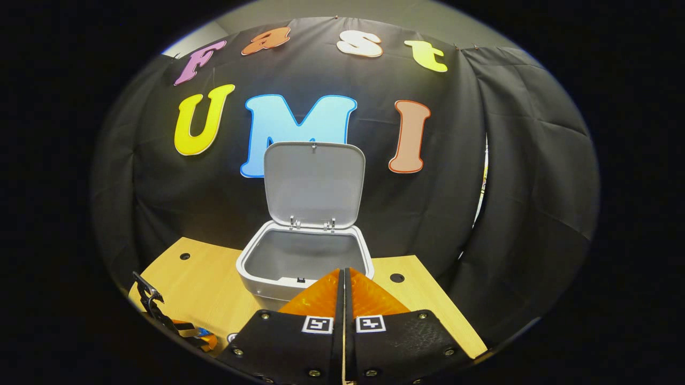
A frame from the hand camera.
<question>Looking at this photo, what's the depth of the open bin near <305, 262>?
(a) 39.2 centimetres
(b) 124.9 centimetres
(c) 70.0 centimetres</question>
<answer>a</answer>
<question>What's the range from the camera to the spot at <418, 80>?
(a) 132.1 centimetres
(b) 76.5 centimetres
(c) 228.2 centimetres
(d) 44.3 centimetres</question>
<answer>d</answer>
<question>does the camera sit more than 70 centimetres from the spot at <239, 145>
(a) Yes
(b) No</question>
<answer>b</answer>
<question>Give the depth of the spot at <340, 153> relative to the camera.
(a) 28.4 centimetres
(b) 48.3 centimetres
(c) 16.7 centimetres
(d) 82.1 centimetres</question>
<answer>a</answer>
